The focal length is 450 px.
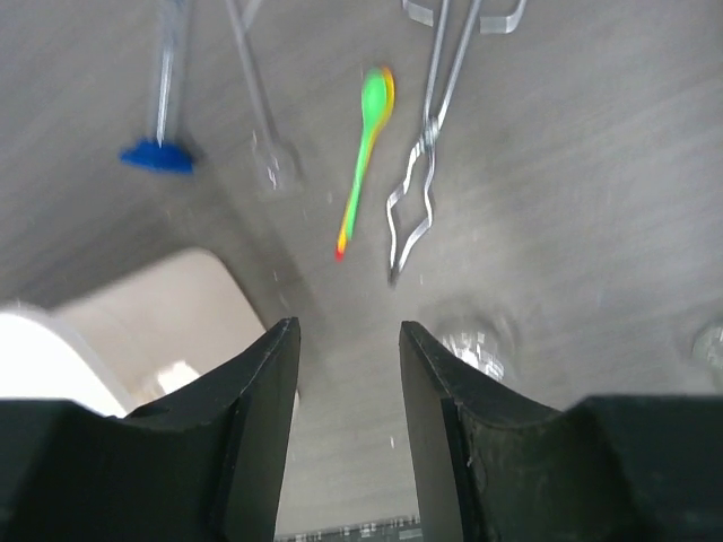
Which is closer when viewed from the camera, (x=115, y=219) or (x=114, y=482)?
(x=114, y=482)

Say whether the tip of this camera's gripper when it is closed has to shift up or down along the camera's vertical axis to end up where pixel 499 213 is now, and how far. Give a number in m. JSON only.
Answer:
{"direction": "up", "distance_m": 0.063}

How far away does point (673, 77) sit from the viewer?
0.869ft

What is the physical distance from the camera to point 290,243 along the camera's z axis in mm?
368

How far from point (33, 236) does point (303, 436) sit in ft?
1.09

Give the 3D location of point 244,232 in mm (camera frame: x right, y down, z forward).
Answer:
(-93, -37, 374)

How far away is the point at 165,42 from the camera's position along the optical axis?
0.33m

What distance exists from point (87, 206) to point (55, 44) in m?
0.13

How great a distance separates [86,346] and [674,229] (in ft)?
1.21

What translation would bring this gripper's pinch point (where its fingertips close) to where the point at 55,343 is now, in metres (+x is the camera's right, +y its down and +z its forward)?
(-0.149, 0.016, 0.072)

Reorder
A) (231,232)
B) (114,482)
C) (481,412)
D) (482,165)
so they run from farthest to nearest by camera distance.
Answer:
(231,232) > (482,165) > (481,412) > (114,482)

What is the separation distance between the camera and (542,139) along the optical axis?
294 millimetres

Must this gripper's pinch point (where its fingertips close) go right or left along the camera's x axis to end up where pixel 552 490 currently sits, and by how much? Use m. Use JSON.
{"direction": "right", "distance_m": 0.021}

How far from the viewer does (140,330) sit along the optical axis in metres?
0.28

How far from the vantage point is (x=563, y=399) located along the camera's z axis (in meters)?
0.36

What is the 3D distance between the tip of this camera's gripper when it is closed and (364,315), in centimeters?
23.0

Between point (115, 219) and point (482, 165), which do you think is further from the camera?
point (115, 219)

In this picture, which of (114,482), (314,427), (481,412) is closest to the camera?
(114,482)

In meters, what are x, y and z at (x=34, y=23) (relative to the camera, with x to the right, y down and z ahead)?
(-0.253, -0.200, 0.347)

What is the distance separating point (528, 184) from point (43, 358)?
31.1cm

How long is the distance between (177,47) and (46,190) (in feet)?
0.64

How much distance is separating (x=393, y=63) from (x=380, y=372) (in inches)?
9.83

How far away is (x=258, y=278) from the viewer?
38.9 centimetres

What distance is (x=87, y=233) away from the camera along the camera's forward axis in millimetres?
414

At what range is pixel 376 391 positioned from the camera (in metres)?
0.41

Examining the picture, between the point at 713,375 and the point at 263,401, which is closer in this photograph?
the point at 263,401

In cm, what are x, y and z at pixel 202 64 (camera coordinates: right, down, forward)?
(-11.4, -15.8, 32.8)
